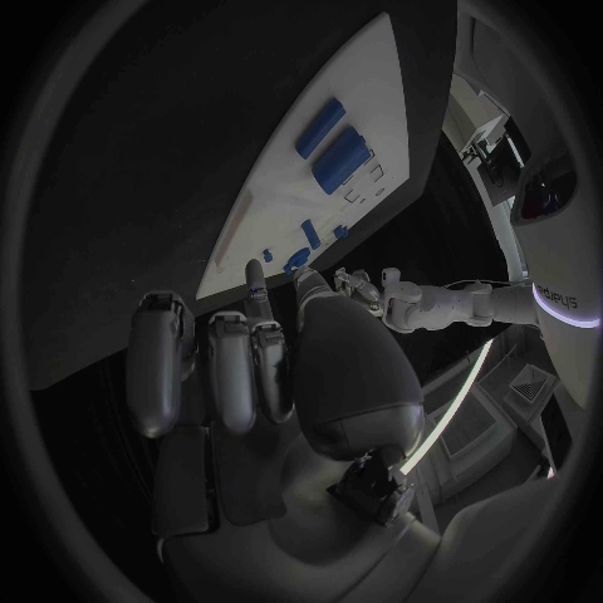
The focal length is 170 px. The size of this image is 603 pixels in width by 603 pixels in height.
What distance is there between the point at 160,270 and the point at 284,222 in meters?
0.17

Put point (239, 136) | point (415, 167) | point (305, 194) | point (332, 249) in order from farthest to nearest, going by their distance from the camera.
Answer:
point (332, 249) → point (415, 167) → point (305, 194) → point (239, 136)

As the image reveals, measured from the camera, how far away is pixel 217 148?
0.10m

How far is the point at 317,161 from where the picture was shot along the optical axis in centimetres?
15.6

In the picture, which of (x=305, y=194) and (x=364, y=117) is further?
(x=305, y=194)

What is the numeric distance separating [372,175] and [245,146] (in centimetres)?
18.6

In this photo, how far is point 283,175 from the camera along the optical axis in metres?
0.15

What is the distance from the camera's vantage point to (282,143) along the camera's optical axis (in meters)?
0.12

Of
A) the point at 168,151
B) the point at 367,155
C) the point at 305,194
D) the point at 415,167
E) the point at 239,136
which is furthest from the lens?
the point at 415,167

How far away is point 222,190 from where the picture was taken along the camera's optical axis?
137 millimetres

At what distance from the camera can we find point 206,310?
37.3 cm

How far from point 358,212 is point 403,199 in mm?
268

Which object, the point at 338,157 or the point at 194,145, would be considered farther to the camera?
the point at 338,157

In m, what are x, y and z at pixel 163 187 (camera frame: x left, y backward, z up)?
(0.103, -0.096, 0.070)

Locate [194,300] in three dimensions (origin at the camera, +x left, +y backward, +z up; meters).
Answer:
(0.197, -0.289, -0.001)

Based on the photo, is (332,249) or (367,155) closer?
(367,155)

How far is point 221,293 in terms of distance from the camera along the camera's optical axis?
341 millimetres

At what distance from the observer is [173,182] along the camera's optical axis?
0.10m

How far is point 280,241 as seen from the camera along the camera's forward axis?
0.874 ft

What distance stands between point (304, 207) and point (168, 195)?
0.17 m

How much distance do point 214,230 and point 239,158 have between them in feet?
0.27

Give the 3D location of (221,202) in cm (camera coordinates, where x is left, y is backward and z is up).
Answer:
(7.5, -14.9, 7.8)

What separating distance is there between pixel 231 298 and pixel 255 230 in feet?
0.82
